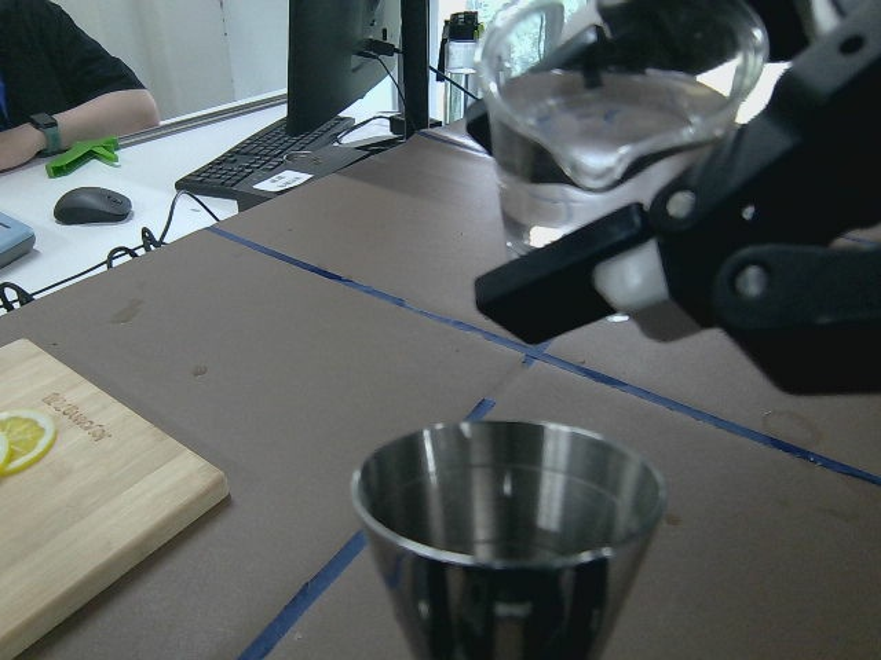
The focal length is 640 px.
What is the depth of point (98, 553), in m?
0.332
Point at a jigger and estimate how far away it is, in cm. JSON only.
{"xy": [510, 510], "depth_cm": 15.0}
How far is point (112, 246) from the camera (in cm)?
88.1
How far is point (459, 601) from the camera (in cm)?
10.5
